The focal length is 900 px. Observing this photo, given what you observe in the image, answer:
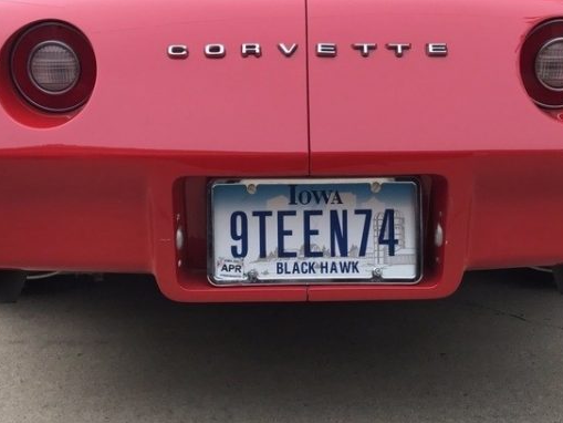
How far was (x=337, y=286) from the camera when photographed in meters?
1.91

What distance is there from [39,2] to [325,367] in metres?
1.29

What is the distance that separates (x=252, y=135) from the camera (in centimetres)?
176

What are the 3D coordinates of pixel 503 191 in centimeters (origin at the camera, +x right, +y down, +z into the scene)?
(45, -4, 183)

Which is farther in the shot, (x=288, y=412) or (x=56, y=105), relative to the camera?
(x=288, y=412)

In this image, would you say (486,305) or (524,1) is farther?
(486,305)

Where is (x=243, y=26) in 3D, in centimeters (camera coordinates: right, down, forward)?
(-8, -37, 180)

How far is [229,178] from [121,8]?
0.41 m

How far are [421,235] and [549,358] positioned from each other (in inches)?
37.3

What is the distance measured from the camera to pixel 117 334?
279cm

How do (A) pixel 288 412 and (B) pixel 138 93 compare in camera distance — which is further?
(A) pixel 288 412

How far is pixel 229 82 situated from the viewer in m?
1.79

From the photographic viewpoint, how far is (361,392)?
242cm

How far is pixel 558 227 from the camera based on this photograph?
1.89 metres

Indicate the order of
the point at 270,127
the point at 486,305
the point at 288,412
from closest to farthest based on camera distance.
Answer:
1. the point at 270,127
2. the point at 288,412
3. the point at 486,305

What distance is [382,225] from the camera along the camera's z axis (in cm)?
190

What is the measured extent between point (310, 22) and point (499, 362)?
127cm

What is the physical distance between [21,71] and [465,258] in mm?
997

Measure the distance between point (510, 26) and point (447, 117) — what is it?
24cm

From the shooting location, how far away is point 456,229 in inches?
73.1

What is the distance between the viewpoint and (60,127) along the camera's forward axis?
178cm

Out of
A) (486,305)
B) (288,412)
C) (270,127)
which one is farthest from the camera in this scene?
(486,305)

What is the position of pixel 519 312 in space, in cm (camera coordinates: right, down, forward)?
(78, 33, 296)
